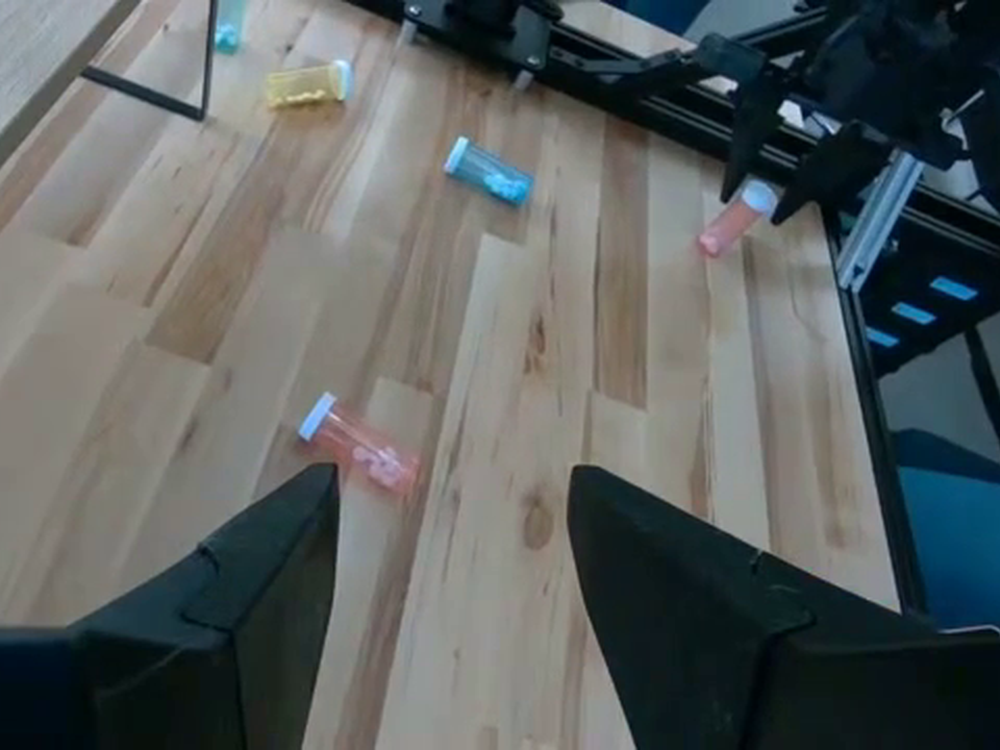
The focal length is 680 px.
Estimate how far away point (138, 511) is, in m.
0.31
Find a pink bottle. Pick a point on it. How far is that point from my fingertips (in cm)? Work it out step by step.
Where the fingertips would meet: pixel (467, 498), depth ≈ 11.0 cm
Pink bottle: pixel (332, 428), depth ≈ 35.5 cm
Ahead = object depth − fingertip depth = 35.5 − 11.0 = 24.5 cm
Right of the fingertips ≈ -4.8 cm
Down from the fingertips ≈ 0.6 cm
Distance = √(ahead² + right² + down²) = √(24.5² + (-4.8)² + 0.6²) = 25.0 cm
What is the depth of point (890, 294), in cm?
67.7
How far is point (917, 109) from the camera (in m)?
0.44
